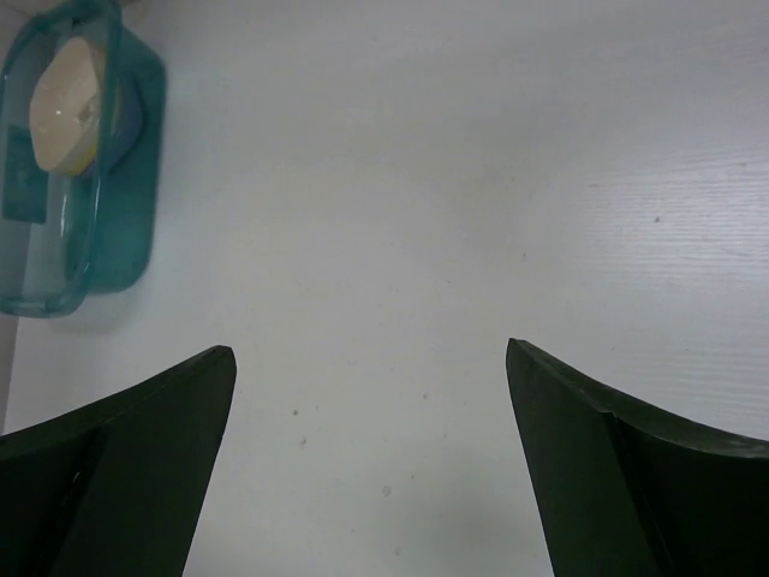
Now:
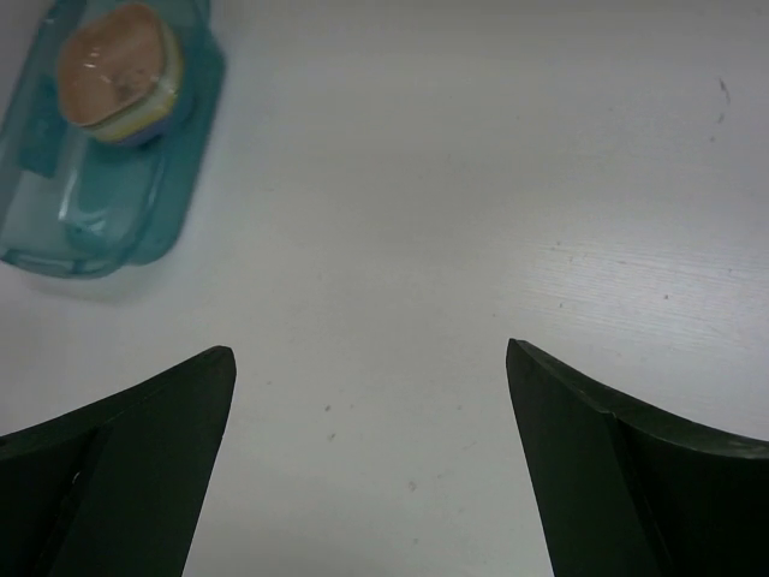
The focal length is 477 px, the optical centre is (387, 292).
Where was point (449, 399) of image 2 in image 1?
[414, 387]
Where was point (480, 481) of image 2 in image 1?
[457, 479]
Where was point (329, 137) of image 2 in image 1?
[265, 121]
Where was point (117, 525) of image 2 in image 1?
on the gripper
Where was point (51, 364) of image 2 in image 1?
[69, 399]
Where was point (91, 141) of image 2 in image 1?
[73, 180]
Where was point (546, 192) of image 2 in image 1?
[492, 122]
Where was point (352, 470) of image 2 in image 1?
[326, 478]
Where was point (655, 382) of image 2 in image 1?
[655, 334]
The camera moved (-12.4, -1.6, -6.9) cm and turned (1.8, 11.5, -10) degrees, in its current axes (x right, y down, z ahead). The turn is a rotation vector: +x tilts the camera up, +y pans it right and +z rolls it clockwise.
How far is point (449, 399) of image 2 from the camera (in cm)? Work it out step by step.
Match in image 1: (414, 387)
Lens distortion: small
Corrected for the turn = (414, 387) rotated by (-1.8, -11.5, 10) degrees = (299, 399)
Shift in x = 299 − 449 = -150 px
Pixels from centre = 299 − 387 = -88 px
Depth = (focal length × move right − pixels from centre × move ahead) / shift = (477 × (-12.4) − (-88) × (-6.9)) / (-150) = (-5914.8 − 607.2) / (-150) = -6522 / (-150) = 43.5 cm
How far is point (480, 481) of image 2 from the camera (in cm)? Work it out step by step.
Match in image 1: (457, 479)
Lens distortion: small
Corrected for the turn = (457, 479) rotated by (-1.8, -11.5, 10) degrees = (326, 497)
Shift in x = 326 − 480 = -154 px
Pixels from centre = 326 − 387 = -61 px
Depth = (focal length × move right − pixels from centre × move ahead) / shift = (477 × (-12.4) − (-61) × (-6.9)) / (-154) = (-5914.8 − 420.9) / (-154) = -6335.7 / (-154) = 41.1 cm
